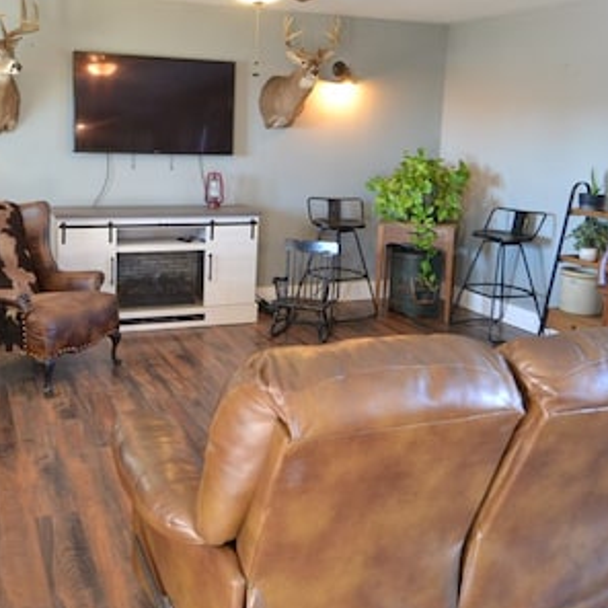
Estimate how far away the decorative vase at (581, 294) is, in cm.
426.2
